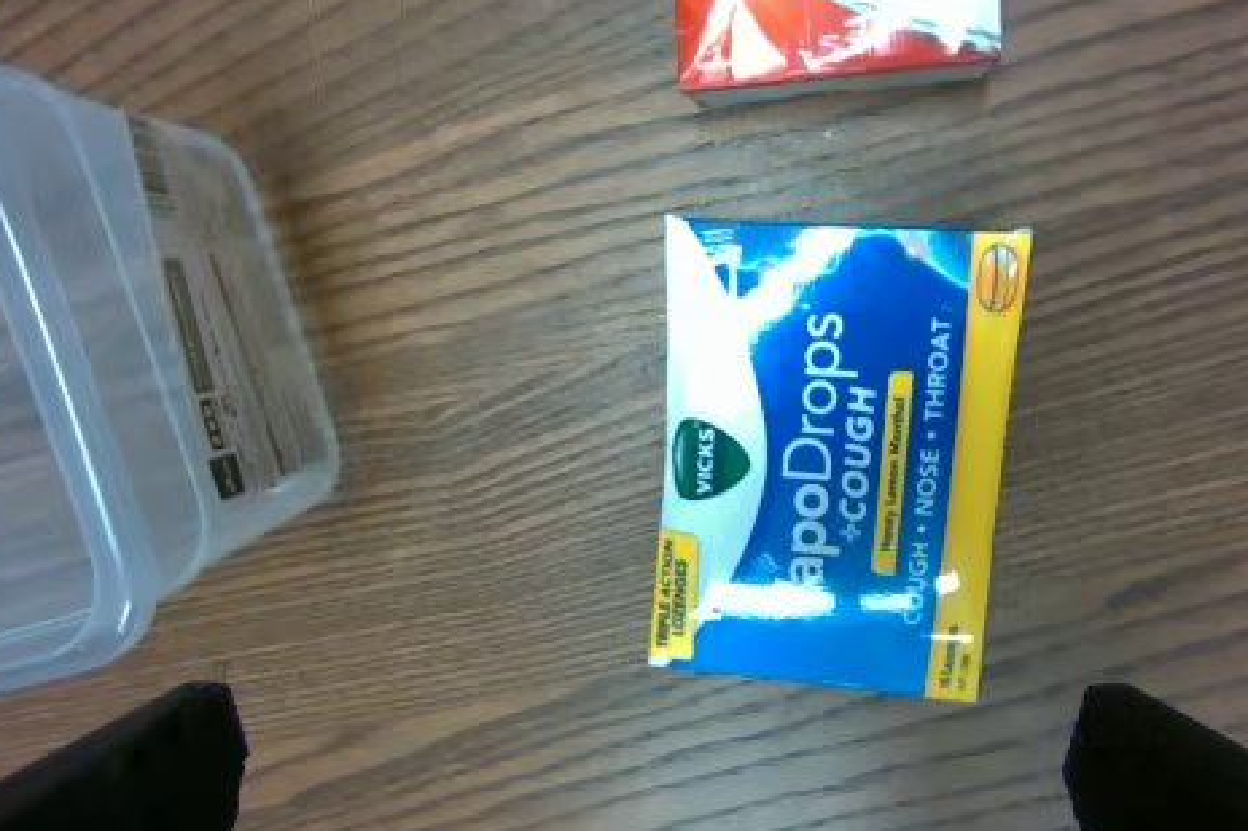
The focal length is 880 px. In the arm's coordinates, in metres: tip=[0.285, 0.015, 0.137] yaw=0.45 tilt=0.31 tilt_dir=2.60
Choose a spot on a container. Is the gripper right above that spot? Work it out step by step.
Container: pixel (63, 431)
Going straight down, the gripper lands at: (729, 479)
Offset right in the image ≈ -0.118 m
Offset up in the image ≈ 0.020 m
Image right, in the arm's axes = (cos(yaw), sin(yaw)) = (cos(0.45), sin(0.45)) = (0.900, 0.435)
Image up, in the arm's axes = (-sin(yaw), cos(yaw)) = (-0.435, 0.900)
Move = offset right * image right + offset up * image up = -0.118 * (0.900, 0.435) + 0.020 * (-0.435, 0.900) = (-0.115, -0.033) m
Goal = tip + move = (0.285, 0.015) + (-0.115, -0.033) = (0.170, -0.018) m
Distance to move = sqrt((-0.115)^2 + (-0.033)^2) = 0.120 m
Lined up (within 0.02 m)? 0.120 >= 0.02, so no
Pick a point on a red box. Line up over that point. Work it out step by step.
Red box: pixel (816, 12)
Going straight down, the gripper lands at: (729, 479)
Offset right in the image ≈ 0.016 m
Offset up in the image ≈ 0.105 m
Image right, in the arm's axes = (cos(yaw), sin(yaw)) = (cos(0.45), sin(0.45)) = (0.900, 0.435)
Image up, in the arm's axes = (-sin(yaw), cos(yaw)) = (-0.435, 0.900)
Move = offset right * image right + offset up * image up = 0.016 * (0.900, 0.435) + 0.105 * (-0.435, 0.900) = (-0.031, 0.101) m
Goal = tip + move = (0.285, 0.015) + (-0.031, 0.101) = (0.254, 0.116) m
Distance to move = sqrt((-0.031)^2 + 0.101^2) = 0.106 m
Lined up before moving (within 0.02 m)? 0.106 >= 0.02, so no
